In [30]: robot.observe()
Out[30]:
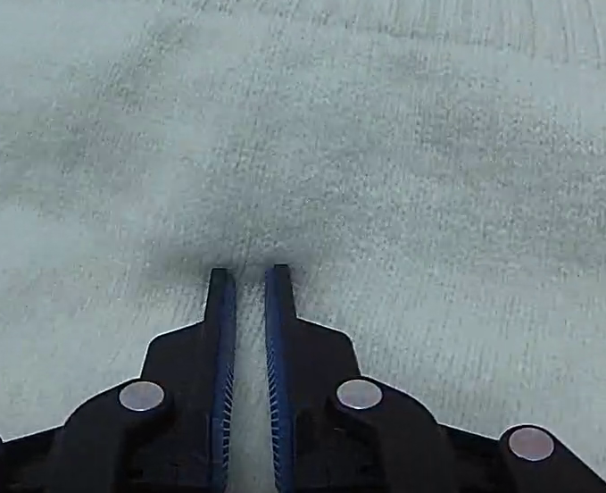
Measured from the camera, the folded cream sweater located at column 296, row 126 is 5.0 in away.
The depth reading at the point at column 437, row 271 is 4.5 in.
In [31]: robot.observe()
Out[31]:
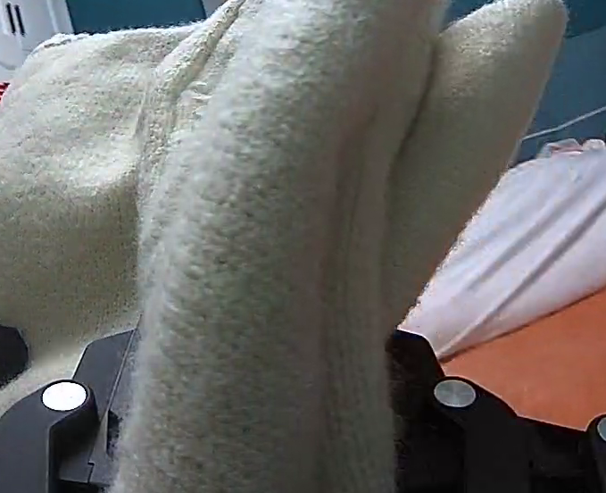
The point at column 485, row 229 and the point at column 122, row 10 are 76.3 in apart.
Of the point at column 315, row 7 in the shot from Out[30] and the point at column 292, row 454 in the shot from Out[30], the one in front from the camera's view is the point at column 292, row 454 in the shot from Out[30].
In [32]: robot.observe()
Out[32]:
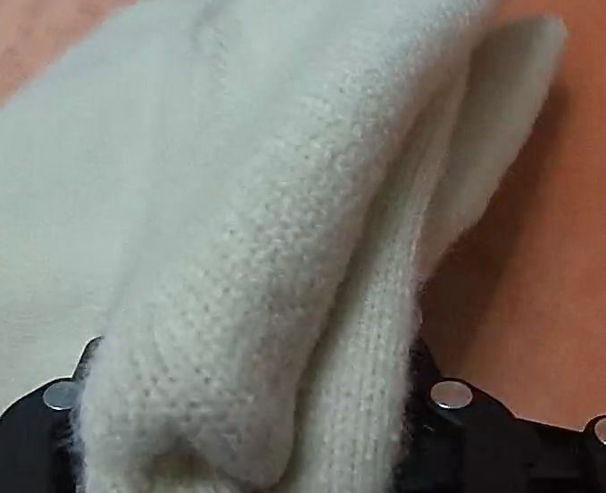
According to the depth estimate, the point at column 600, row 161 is 6.0 in from the camera.
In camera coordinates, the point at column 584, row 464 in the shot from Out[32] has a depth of 3.0 in.
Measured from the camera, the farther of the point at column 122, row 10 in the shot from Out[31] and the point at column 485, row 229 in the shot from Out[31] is the point at column 122, row 10 in the shot from Out[31].
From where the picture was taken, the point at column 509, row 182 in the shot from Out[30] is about 4.7 in away.
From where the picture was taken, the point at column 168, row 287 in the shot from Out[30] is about 4.6 in away.
